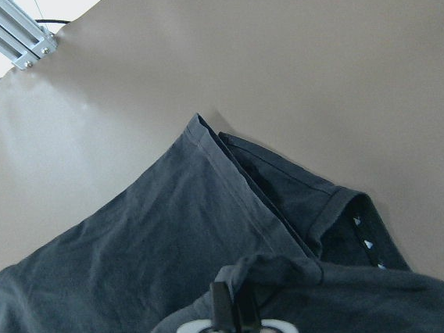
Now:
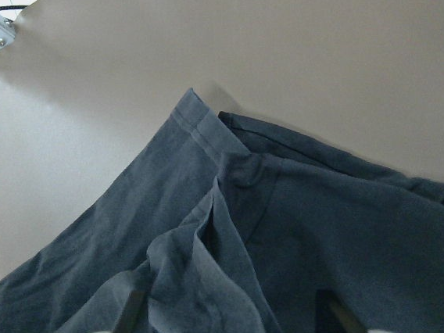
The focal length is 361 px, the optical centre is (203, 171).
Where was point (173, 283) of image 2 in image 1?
[180, 239]
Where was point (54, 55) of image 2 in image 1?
[90, 66]
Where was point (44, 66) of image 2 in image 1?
[81, 75]
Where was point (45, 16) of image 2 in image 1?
[83, 33]
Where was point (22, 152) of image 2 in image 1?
[63, 141]
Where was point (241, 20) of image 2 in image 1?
[237, 58]
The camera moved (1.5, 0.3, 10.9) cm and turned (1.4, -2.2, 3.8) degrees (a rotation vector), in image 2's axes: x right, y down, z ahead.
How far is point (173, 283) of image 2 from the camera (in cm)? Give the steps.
In image 1: (180, 239)
Lens distortion: small
With the camera's turn undone = (180, 239) rotated by (-1.4, 2.2, -3.8) degrees = (199, 249)
Disparity in y = 249 - 283 = -34 px
Pixels from centre = 249 - 171 = 78 px
Depth = (focal length * move down - pixels from centre * move ahead) / disparity = (361 * 0.3 - 78 * 10.9) / (-34) = (108.3 - 850.2) / (-34) = -741.9 / (-34) = 21.8 cm
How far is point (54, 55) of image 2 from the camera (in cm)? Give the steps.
In image 1: (90, 66)
Lens distortion: small
With the camera's turn undone = (90, 66) rotated by (-1.4, 2.2, -3.8) degrees = (99, 84)
Disparity in x = 99 - 54 = 45 px
Pixels from centre = 99 - 203 = -104 px
Depth = (focal length * move right - pixels from centre * move ahead) / disparity = (361 * 1.5 - (-104) * 10.9) / 45 = (541.5 - (-1133.6)) / 45 = 1675.1 / 45 = 37.2 cm
